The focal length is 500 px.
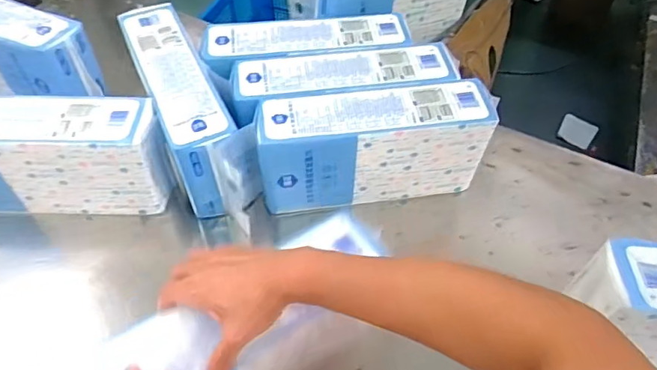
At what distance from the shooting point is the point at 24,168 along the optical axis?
2.150 ft

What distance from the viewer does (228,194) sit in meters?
0.70

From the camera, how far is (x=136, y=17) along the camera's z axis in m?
0.76

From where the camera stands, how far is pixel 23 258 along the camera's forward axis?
74.2 centimetres

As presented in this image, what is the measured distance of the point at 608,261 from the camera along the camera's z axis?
0.53m

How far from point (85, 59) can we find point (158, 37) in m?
0.14

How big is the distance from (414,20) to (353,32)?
18.1cm

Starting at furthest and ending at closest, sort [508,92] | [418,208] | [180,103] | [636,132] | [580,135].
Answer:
[508,92] → [580,135] → [636,132] → [418,208] → [180,103]

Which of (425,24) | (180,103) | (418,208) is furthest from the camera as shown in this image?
(425,24)

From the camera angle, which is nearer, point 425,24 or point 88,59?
point 88,59

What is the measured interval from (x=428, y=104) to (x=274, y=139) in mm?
210

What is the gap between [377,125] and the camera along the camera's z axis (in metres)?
0.64

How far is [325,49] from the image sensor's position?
0.73 m

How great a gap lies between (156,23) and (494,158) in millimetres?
574

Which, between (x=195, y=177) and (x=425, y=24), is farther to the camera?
(x=425, y=24)

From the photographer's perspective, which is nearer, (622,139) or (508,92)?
(622,139)

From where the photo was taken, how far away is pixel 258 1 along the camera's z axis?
1.76 metres

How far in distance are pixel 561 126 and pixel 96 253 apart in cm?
170.5

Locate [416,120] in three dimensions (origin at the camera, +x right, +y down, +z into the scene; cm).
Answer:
(11.4, -8.5, 64.0)

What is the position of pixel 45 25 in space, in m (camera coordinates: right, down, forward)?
(-0.435, -0.246, 0.760)

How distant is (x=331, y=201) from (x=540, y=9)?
1.95 m

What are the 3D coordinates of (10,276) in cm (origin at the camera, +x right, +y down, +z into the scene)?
(-45.4, 13.1, 71.7)

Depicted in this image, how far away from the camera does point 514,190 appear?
758mm
